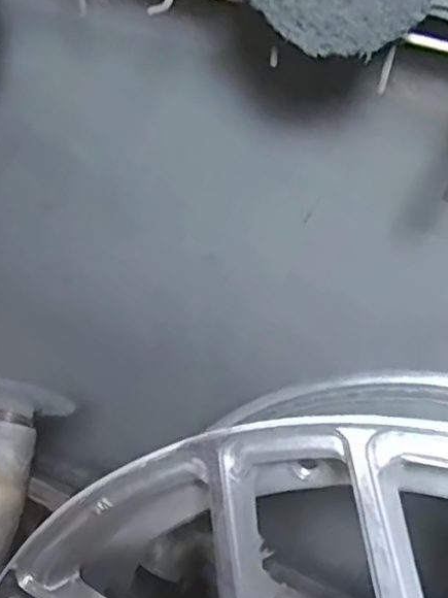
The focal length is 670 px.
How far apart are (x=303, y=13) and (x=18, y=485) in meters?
0.448

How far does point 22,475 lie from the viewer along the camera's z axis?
1.925ft

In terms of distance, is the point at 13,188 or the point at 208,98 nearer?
the point at 208,98

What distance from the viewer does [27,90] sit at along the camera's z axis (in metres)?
0.530

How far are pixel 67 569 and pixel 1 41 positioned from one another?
361 mm

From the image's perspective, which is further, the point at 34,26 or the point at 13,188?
the point at 13,188

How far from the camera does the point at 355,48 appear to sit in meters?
0.324

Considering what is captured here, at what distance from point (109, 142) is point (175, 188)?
0.062m

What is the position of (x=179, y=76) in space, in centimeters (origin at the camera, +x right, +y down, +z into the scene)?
(-3.1, -13.9, 46.3)

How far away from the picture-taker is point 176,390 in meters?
0.741

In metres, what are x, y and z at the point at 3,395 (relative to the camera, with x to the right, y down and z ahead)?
(-0.213, 0.093, 0.625)

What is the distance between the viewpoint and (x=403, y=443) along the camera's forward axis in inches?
12.45

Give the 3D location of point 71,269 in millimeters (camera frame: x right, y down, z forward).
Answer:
(-158, -27, 694)

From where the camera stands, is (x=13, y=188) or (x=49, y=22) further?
(x=13, y=188)

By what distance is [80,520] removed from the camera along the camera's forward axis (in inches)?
14.41

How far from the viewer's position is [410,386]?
0.519m

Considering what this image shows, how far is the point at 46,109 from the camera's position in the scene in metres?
0.544

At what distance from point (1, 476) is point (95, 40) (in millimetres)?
368

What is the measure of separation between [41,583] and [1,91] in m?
0.369

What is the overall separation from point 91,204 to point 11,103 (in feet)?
0.369

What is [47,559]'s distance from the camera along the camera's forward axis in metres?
0.371
